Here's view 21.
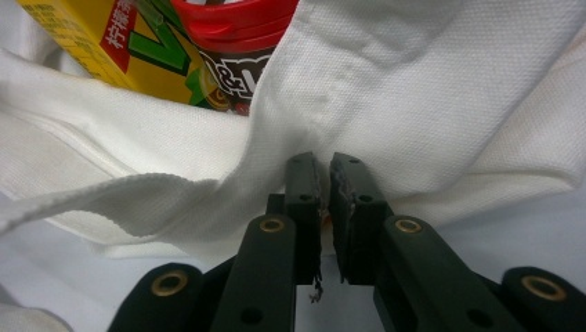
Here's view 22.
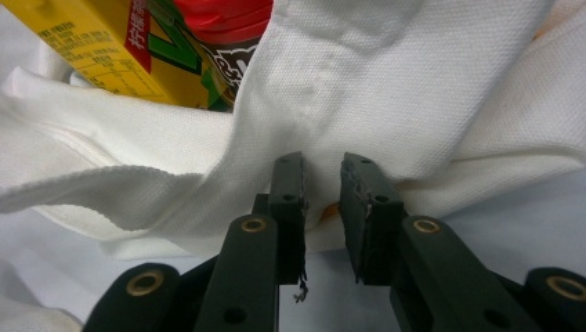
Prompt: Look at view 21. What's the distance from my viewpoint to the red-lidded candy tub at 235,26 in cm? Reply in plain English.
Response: 9.3 centimetres.

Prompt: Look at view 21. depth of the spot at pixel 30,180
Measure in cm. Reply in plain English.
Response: 10.7 centimetres, roughly.

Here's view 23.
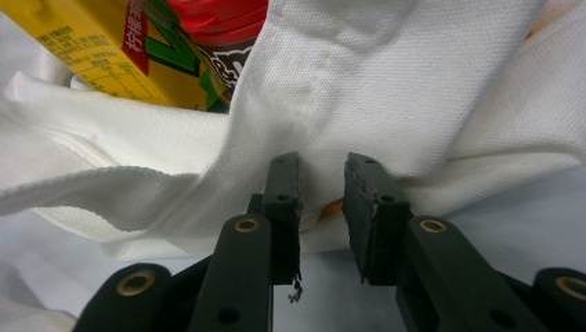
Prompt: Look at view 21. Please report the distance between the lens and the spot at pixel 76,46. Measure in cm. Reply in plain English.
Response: Around 10.6 centimetres.

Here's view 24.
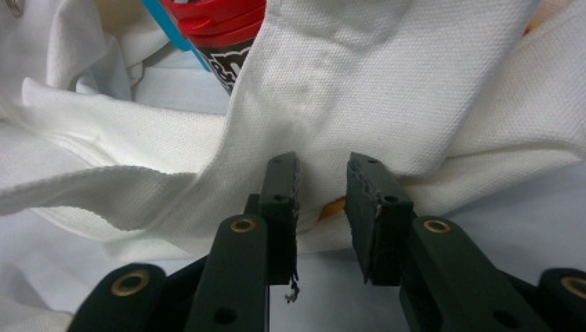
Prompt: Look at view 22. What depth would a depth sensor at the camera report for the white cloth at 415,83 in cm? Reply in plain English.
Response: I'd say 8.5 centimetres.

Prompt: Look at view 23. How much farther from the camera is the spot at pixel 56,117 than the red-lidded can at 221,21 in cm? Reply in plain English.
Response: About 5.0 centimetres further away.

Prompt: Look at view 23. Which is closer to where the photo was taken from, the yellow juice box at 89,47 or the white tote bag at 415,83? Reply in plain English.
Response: It looks like the white tote bag is nearer.

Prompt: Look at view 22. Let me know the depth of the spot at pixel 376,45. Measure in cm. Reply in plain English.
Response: About 8.8 centimetres from the camera.

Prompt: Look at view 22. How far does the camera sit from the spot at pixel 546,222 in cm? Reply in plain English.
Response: 10.1 centimetres, roughly.

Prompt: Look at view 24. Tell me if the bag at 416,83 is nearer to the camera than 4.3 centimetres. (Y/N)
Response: N

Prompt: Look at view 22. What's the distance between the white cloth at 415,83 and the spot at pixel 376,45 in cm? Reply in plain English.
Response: I get 1.6 centimetres.

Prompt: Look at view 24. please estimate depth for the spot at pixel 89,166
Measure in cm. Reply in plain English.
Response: The camera is 12.9 centimetres from the spot at pixel 89,166.

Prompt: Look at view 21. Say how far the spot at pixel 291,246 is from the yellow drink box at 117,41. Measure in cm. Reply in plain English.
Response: Approximately 9.4 centimetres.

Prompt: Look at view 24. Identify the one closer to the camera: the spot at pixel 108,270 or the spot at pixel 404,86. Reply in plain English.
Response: The spot at pixel 404,86 is closer to the camera.

